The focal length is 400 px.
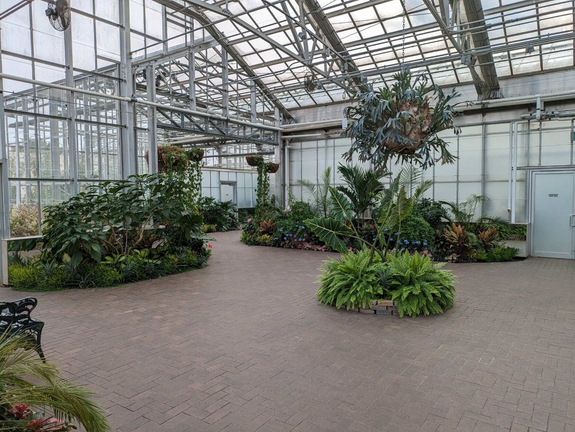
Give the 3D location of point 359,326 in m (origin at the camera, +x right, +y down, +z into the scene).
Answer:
(0.91, 1.38, 5.06)

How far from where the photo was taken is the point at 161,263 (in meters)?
8.38

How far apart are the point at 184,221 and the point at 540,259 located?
898cm

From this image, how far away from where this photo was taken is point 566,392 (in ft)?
11.0

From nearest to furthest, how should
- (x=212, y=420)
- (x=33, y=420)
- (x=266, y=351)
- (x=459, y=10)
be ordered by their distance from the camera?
1. (x=33, y=420)
2. (x=212, y=420)
3. (x=266, y=351)
4. (x=459, y=10)

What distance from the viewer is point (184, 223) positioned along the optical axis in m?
9.06

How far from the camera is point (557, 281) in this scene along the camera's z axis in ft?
25.1

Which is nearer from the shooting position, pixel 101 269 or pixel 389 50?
pixel 101 269

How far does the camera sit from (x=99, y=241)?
8.02 metres

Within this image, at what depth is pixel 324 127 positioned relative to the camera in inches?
599

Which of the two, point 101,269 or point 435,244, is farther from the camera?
point 435,244

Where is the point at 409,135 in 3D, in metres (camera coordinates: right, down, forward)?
(1.28, -0.85, 4.24)

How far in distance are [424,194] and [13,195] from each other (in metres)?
11.1

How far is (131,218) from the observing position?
26.3 ft

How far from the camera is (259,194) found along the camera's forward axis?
14.5 meters

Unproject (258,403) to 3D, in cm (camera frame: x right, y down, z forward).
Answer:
(-23, 148, 318)

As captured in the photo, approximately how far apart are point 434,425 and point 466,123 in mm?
11232

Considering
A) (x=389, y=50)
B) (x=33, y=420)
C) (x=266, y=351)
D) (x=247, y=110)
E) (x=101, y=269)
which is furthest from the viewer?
(x=247, y=110)

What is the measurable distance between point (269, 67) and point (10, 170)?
8.63 meters

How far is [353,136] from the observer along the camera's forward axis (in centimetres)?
489

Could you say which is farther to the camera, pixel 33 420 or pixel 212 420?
pixel 212 420

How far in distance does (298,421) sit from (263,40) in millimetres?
11867

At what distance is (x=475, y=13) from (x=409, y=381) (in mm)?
8701
